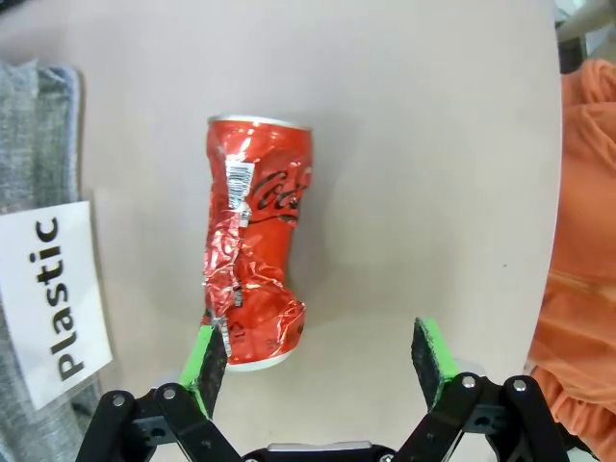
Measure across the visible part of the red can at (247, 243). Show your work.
True span ≈ 4.1 cm
Edge pixels: (206, 243), (290, 245)
Span in pixels = √((290 - 206)² + (245 - 243)²) = 84 px
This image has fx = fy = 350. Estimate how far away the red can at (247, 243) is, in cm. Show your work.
Distance = focal length · true span / span in pixels = 350 · 4.1 / 84 = 17.1 cm
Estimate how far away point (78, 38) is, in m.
0.164
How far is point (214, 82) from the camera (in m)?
0.179
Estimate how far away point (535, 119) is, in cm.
19.4
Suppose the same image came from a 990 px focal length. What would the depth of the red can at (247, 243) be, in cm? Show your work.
Distance = focal length · true span / span in pixels = 990 · 4.1 / 84 = 48.3 cm
